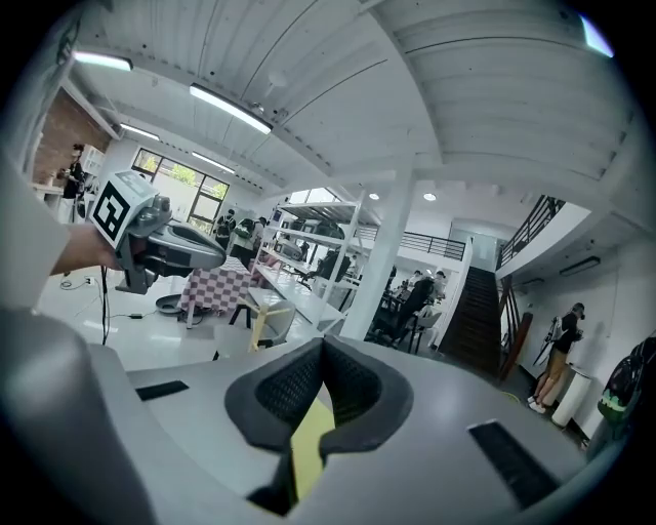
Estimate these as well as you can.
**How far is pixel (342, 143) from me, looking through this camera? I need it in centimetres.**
195.7 centimetres.

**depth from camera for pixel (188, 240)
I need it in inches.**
6.8 inches.

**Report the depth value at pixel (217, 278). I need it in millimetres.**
1422 millimetres.

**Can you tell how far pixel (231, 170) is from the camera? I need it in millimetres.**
3278 millimetres.

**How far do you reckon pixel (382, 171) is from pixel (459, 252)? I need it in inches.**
223.6 inches.

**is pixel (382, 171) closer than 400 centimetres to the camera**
Yes.

